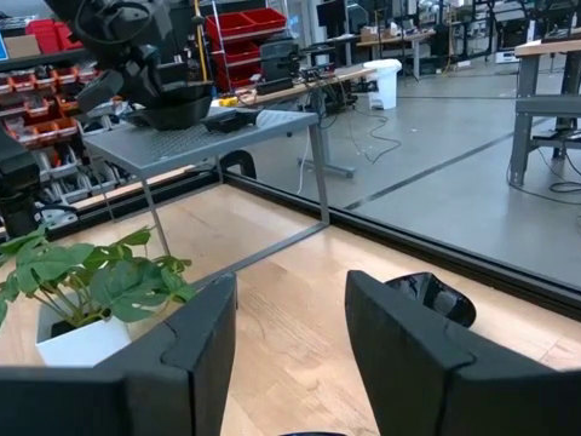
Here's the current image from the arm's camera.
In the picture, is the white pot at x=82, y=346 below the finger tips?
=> Yes.
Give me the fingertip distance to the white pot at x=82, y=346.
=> Something like 10.9 inches.
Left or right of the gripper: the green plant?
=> Going by the photo, left.
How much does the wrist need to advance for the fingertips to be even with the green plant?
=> Roughly 6.6 inches ahead of the tips.
